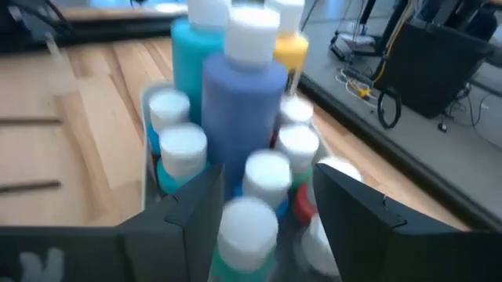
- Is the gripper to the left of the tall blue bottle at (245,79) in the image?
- no
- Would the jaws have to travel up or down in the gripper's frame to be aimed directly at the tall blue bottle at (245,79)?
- up
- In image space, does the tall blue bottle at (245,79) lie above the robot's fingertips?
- yes
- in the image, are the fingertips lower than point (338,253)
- no
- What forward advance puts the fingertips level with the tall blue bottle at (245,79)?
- 1.6 in
